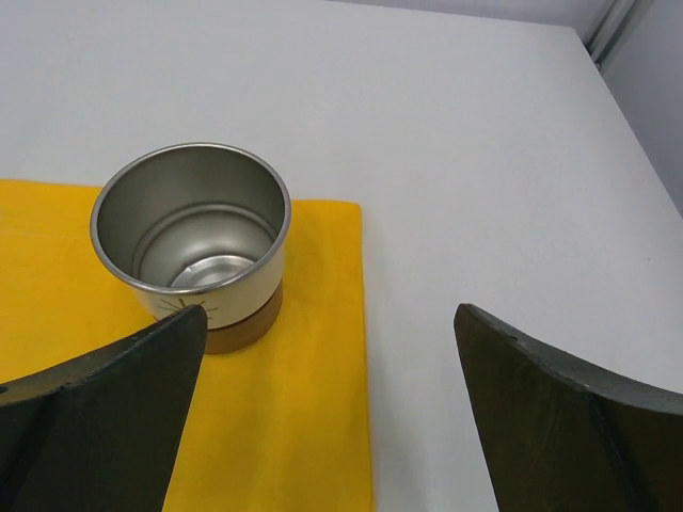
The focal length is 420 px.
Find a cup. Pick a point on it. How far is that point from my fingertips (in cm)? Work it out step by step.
Where the fingertips would meet: pixel (330, 316), depth: about 14.9 cm
Cup: pixel (190, 221), depth: about 21.7 cm
Forward = object depth - fingertip depth = 21.7 - 14.9 = 6.8 cm
Right of the fingertips: about -7.5 cm
Down from the fingertips: about -4.0 cm
Total distance = sqrt(forward^2 + right^2 + down^2) = sqrt(6.8^2 + (-7.5)^2 + (-4.0)^2) = 10.9 cm
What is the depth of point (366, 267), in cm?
25.6
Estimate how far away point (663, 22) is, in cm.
38.2
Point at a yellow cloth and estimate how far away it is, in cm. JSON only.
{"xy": [275, 436], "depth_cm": 19.8}
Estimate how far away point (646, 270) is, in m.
0.28
